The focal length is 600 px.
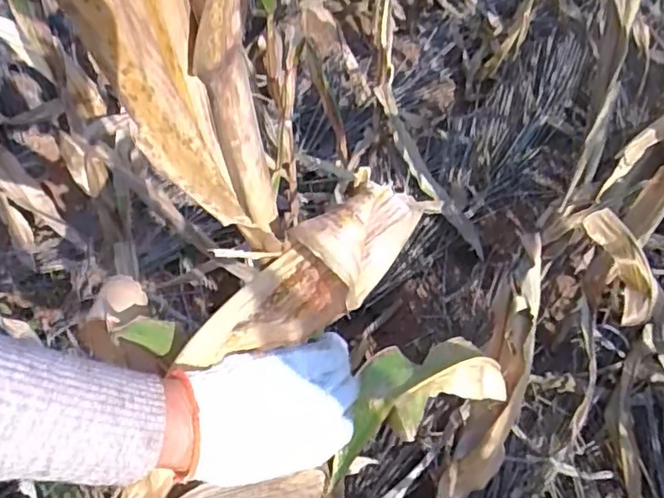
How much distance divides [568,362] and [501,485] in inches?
17.38

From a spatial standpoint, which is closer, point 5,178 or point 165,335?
point 165,335

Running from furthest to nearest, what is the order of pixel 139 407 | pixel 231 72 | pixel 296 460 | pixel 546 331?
pixel 546 331, pixel 296 460, pixel 139 407, pixel 231 72

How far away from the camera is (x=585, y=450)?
1.33m

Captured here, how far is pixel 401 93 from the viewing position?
88.41 inches

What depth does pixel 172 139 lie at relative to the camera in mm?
237

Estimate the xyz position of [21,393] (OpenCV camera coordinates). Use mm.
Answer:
(-141, 65, 271)

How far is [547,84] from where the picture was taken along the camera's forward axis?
2.02 metres

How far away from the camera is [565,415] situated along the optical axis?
1317 millimetres

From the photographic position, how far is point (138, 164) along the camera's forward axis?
133.9 cm

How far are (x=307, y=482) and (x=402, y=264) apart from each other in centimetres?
115.2

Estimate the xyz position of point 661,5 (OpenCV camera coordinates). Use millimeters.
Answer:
(1270, -940, 2309)

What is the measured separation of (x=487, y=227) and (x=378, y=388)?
1291 millimetres

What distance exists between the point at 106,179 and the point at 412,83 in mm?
1451

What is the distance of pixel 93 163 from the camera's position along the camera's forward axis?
103.4cm

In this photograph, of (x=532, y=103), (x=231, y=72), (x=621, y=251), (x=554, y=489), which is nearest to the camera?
(x=231, y=72)

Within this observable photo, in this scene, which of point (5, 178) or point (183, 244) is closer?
point (5, 178)

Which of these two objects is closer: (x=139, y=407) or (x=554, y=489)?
(x=139, y=407)

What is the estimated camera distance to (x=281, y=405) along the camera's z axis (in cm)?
37.4

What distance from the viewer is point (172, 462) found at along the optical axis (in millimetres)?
334

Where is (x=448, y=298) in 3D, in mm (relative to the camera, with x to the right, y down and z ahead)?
(298, 126, 1534)

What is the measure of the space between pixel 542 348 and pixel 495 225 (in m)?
0.39

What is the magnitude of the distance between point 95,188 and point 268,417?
0.82m
